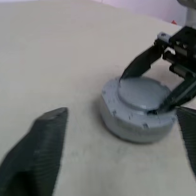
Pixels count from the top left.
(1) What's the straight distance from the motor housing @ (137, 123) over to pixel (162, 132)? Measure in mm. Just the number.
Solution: 31
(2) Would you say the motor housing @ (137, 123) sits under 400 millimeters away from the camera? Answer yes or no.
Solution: yes
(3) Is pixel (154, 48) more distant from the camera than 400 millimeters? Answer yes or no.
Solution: no
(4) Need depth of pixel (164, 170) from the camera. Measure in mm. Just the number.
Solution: 187
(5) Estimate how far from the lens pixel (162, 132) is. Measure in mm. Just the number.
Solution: 194
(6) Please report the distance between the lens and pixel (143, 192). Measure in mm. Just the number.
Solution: 167
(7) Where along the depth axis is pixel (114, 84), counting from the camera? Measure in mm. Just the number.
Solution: 235
